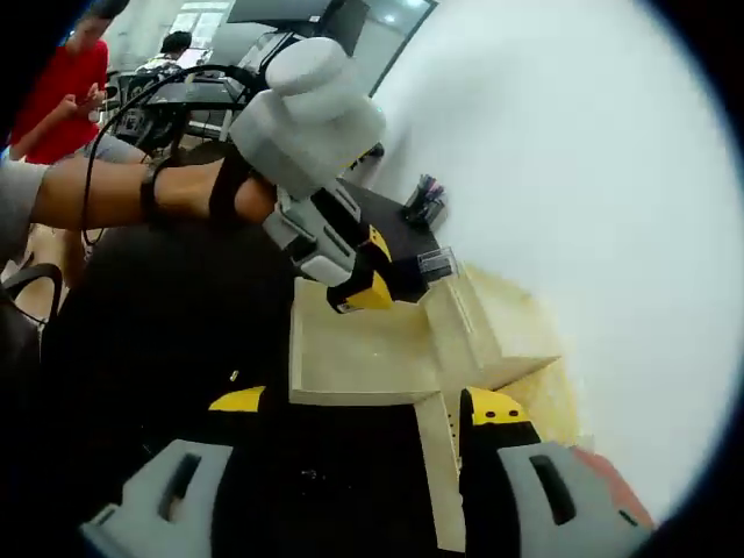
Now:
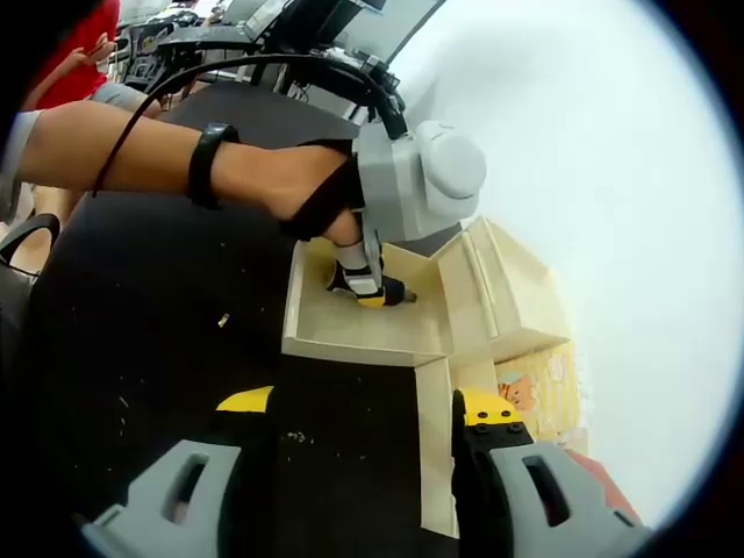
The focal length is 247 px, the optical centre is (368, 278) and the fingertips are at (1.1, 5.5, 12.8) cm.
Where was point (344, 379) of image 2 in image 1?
[349, 421]
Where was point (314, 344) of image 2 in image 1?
[319, 393]
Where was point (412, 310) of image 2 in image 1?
[404, 353]
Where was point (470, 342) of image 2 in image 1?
[461, 375]
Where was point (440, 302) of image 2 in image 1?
[429, 342]
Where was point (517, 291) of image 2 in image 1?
[499, 319]
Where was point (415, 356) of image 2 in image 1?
[412, 394]
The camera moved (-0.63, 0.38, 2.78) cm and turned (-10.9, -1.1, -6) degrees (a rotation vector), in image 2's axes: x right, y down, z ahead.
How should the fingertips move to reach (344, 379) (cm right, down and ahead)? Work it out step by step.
Same point in image 1: (349, 421)
Lens distortion: too large to triangulate
Depth by eye ≈ 23.0 cm
Right of the camera ≈ -2.4 cm
Down from the camera ≈ 10.0 cm
From the fingertips = (right, down, depth) − fingertips = (-2.4, 10.0, 23.0) − (1.1, 5.5, 12.8) = (-3.5, 4.5, 10.2) cm
Between the fingers? no
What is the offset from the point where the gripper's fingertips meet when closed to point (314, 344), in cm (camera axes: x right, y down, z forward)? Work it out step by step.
Same point in image 1: (319, 393)
Lens distortion: too large to triangulate
Depth by eye ≈ 18.4 cm
Right of the camera ≈ -4.2 cm
Down from the camera ≈ 5.1 cm
From the fingertips = (right, down, depth) − fingertips = (-4.2, 5.1, 18.4) − (1.1, 5.5, 12.8) = (-5.3, -0.4, 5.6) cm
Between the fingers? no
